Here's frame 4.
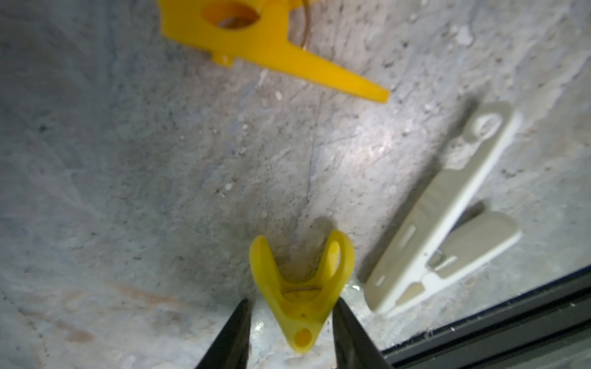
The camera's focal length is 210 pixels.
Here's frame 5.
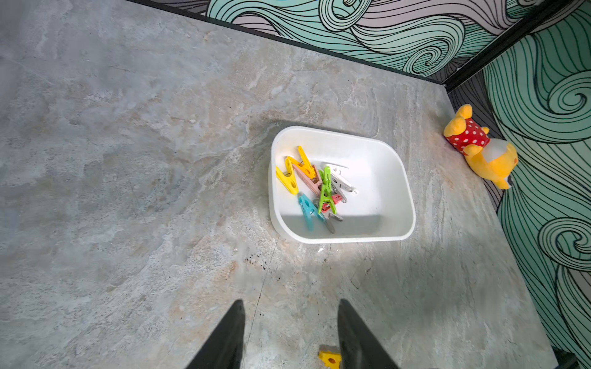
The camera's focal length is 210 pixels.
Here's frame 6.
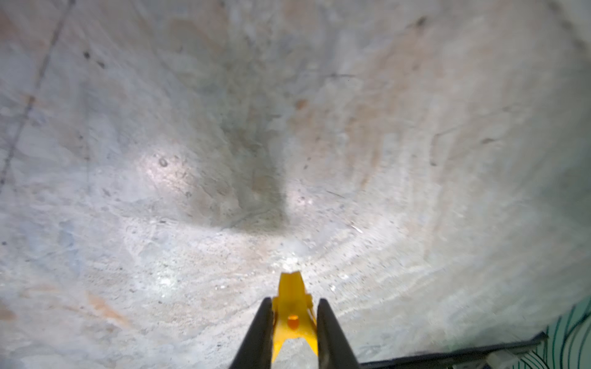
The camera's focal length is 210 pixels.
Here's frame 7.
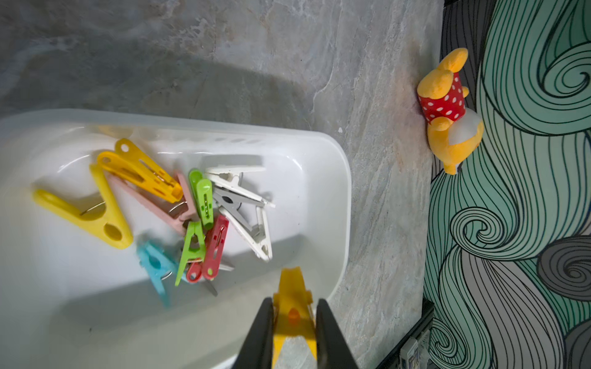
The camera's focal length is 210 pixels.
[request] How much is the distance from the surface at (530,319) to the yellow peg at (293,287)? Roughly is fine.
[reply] 67 cm
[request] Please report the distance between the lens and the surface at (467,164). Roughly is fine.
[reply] 50 cm
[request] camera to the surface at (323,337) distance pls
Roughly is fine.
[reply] 7 cm
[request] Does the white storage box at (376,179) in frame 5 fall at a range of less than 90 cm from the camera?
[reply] yes
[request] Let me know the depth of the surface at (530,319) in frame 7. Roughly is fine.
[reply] 45 cm
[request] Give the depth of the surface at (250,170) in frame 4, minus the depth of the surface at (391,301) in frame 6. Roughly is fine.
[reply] -13 cm
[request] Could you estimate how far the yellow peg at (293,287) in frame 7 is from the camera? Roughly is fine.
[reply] 9 cm
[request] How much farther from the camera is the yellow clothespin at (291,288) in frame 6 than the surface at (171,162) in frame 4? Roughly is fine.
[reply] 2 cm
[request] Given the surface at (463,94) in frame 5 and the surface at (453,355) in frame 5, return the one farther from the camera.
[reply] the surface at (463,94) in frame 5
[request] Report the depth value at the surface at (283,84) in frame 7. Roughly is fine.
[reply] 23 cm
